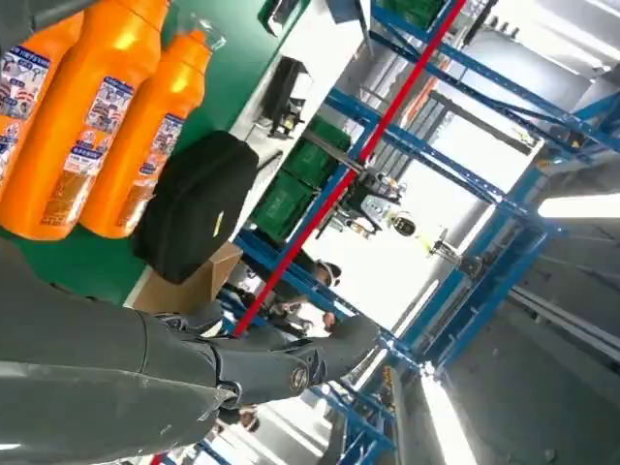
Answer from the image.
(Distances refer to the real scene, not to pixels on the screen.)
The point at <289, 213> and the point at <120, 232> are 202.0 centimeters apart.
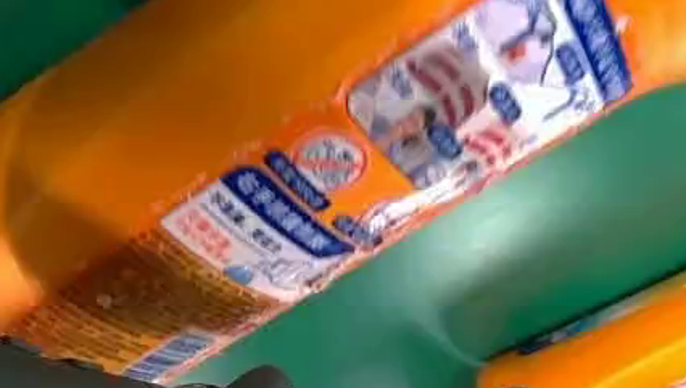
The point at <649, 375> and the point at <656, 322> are 3.1 centimeters apart.
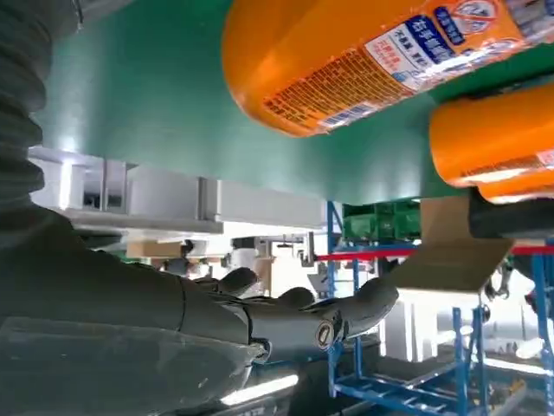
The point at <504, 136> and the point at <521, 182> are 13.6 centimeters apart.
